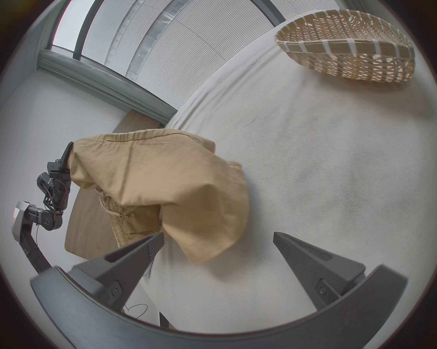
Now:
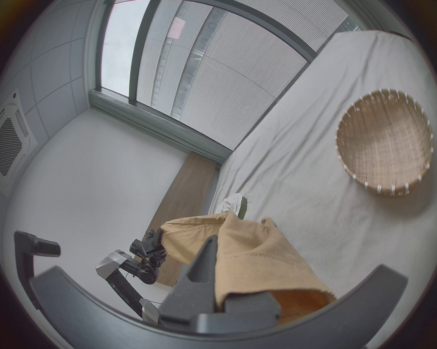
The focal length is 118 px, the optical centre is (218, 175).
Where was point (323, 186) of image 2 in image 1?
[262, 100]
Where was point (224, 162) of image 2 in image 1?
[168, 122]
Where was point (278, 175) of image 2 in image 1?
[210, 110]
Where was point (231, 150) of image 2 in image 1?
[177, 110]
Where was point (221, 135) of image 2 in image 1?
[166, 91]
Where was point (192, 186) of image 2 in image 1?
hidden
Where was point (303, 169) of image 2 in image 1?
[239, 93]
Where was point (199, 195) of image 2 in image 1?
hidden
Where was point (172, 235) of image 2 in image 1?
moved
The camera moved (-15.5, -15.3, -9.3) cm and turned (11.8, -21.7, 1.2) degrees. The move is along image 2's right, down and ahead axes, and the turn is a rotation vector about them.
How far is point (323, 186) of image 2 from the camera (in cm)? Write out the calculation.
Match in image 1: (262, 100)
Lens distortion: too large to triangulate
Depth ≈ 28.5 cm
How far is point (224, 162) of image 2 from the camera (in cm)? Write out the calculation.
Match in image 1: (168, 122)
Lens distortion: too large to triangulate
Depth ≈ 157.0 cm
